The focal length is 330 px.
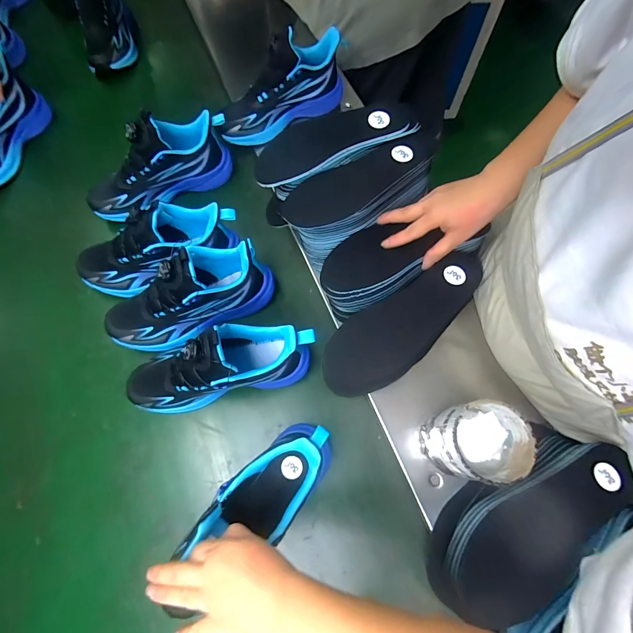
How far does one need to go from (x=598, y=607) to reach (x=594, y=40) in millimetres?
396

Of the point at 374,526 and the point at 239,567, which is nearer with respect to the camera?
the point at 239,567

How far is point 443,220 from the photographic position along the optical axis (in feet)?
1.250

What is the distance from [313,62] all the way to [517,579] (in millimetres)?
790

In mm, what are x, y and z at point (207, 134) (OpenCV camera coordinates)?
(-178, -298, 545)

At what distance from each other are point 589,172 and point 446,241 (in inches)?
7.12

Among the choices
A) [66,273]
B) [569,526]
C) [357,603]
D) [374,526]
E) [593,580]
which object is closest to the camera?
[593,580]

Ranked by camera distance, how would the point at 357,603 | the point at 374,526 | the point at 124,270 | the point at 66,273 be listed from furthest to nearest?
the point at 66,273 → the point at 124,270 → the point at 374,526 → the point at 357,603

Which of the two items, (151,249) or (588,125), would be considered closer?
(588,125)

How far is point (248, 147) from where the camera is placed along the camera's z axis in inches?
24.96

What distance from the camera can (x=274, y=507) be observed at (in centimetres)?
41.5

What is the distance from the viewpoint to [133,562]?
426mm

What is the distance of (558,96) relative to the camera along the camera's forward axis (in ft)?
1.092

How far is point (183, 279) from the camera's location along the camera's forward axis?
433mm

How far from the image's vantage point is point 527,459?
33.9cm

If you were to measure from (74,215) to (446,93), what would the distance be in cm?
139.2

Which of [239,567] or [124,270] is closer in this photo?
[239,567]

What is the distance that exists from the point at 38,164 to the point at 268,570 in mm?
856

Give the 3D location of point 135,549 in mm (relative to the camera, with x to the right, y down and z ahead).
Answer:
(-234, 301, 432)

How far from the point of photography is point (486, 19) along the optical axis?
3.850 feet

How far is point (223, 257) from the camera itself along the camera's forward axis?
19.34 inches

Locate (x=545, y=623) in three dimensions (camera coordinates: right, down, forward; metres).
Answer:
(0.222, 0.298, 0.323)

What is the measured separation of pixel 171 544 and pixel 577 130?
59.2 centimetres
